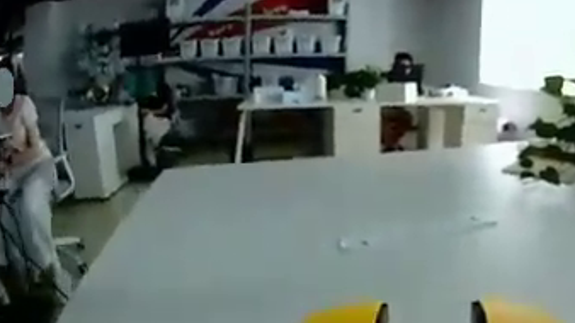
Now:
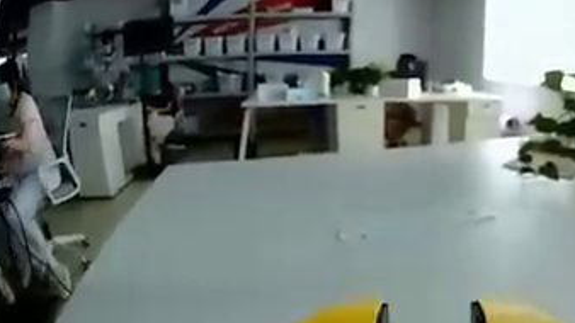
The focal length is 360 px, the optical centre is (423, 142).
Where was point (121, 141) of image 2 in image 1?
[116, 144]
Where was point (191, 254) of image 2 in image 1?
[189, 259]
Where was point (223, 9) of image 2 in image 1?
[219, 11]
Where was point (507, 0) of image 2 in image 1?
[504, 4]
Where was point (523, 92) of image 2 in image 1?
[519, 96]
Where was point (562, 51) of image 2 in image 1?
[558, 55]
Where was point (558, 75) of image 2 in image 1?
[559, 80]
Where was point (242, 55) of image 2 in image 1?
[238, 57]
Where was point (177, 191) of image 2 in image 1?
[175, 194]
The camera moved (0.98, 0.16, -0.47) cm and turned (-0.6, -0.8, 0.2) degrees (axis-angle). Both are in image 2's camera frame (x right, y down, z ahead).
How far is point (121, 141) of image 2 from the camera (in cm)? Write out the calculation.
Same point in image 1: (116, 144)
Lens distortion: too large to triangulate
Depth ≈ 298.5 cm
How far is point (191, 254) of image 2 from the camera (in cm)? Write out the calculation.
Same point in image 1: (189, 259)
Lens distortion: too large to triangulate
Depth ≈ 45.7 cm
